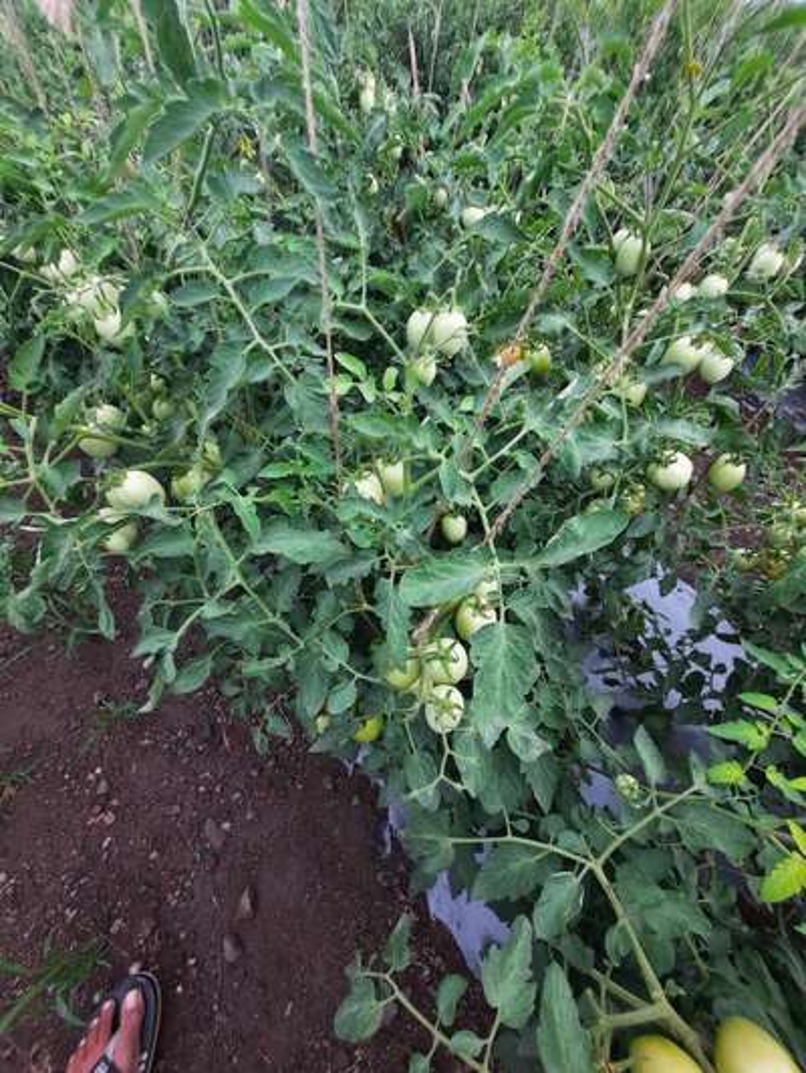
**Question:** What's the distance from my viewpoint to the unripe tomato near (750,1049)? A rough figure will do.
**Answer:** 42cm

